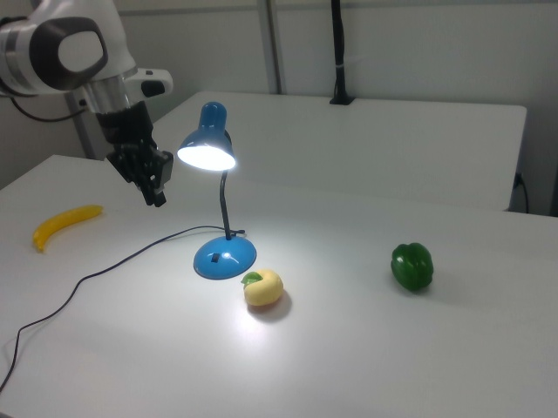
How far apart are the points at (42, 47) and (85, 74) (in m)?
0.062
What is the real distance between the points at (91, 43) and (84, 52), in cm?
1.7
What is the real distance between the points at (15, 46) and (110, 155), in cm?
25.3
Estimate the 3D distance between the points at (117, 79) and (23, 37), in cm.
13.7
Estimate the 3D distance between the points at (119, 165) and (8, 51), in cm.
26.1
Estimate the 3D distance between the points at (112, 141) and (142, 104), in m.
0.071
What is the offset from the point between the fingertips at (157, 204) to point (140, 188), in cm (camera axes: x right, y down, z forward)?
-2.3, -2.6, -1.9
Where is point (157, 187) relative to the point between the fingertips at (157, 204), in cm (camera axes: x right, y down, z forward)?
0.8, -2.7, -3.4
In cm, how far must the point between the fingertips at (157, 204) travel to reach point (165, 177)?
6.4
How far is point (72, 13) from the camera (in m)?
0.680
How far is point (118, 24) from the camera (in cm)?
73.9
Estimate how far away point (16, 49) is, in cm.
64.6
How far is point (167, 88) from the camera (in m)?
0.781
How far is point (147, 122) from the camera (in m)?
0.811
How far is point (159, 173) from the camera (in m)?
0.827
